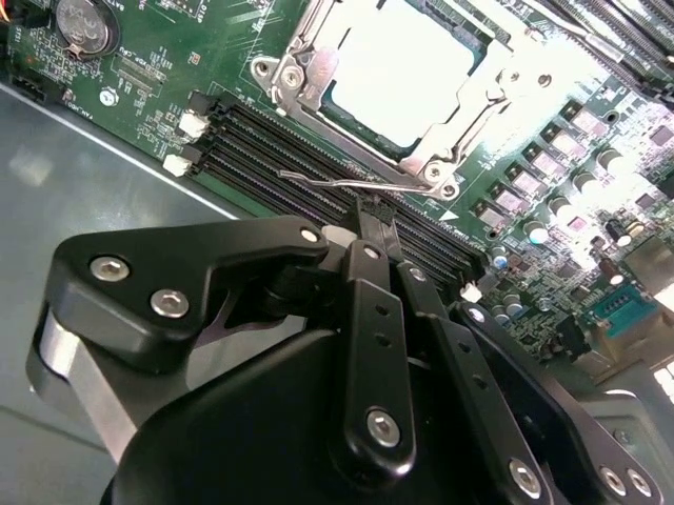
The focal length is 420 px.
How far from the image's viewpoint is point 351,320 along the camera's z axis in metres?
0.085

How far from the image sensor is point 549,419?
0.303ft

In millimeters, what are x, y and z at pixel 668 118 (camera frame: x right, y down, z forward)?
(129, -51, 160)

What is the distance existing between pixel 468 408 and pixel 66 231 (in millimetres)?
140

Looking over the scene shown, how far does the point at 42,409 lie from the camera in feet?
0.335

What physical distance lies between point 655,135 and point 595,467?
144 mm

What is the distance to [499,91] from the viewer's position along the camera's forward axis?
0.157 metres

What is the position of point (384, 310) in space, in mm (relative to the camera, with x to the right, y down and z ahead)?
(11, 14, 94)

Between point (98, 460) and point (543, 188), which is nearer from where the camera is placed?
point (98, 460)

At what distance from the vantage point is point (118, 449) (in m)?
0.064

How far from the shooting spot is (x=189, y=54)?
165 millimetres

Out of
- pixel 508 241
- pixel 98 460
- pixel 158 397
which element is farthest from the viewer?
pixel 508 241

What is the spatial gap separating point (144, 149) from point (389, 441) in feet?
0.582

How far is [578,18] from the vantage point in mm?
144

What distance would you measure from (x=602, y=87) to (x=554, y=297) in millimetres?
103

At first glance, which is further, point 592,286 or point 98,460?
point 592,286

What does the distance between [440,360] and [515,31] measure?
0.125 meters

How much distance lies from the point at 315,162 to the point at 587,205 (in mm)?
122

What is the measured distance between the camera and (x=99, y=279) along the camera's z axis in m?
0.069

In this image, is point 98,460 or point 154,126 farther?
point 154,126

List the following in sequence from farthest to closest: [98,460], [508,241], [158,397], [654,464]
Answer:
1. [508,241]
2. [654,464]
3. [98,460]
4. [158,397]

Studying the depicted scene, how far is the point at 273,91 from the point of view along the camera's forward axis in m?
0.164

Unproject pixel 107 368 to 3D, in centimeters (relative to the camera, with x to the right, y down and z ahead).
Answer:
(-3.7, 1.9, 6.7)
